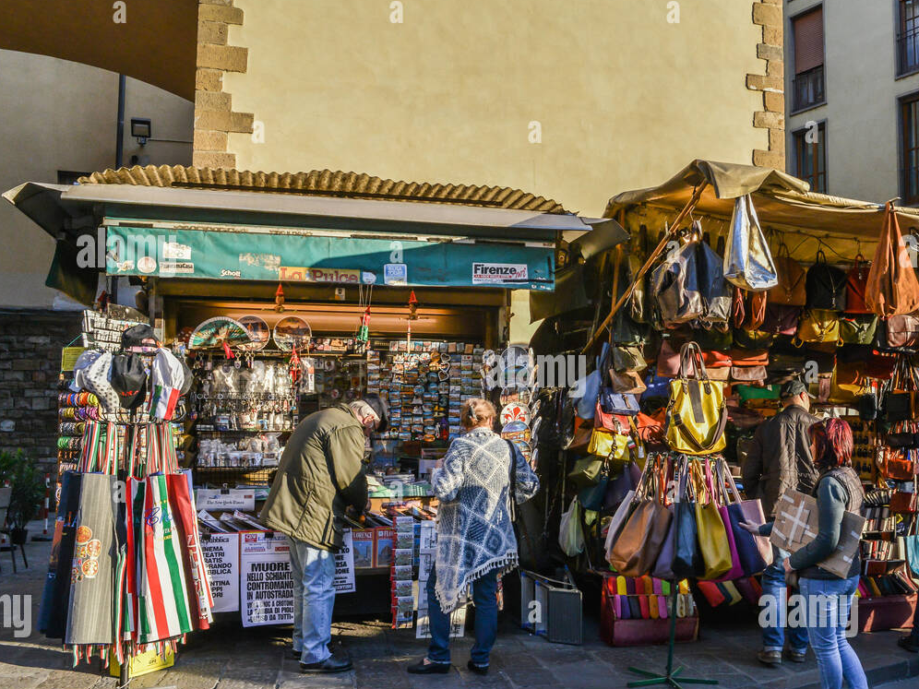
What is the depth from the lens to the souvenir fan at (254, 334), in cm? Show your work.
Edges: (254, 314), (254, 351)
Physical size across the view ~ 32.1 cm
Size in pixels = 351 - 314 = 37 px
Focal length ~ 850 px
Depth = focal length * physical size / size in pixels = 850 * 32.1 / 37 = 737.4 cm
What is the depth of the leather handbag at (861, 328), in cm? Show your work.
Edges: (839, 330), (876, 330)
Physical size across the view ~ 33.4 cm
Size in pixels = 876 - 839 = 37 px
Depth = focal length * physical size / size in pixels = 850 * 33.4 / 37 = 767.3 cm
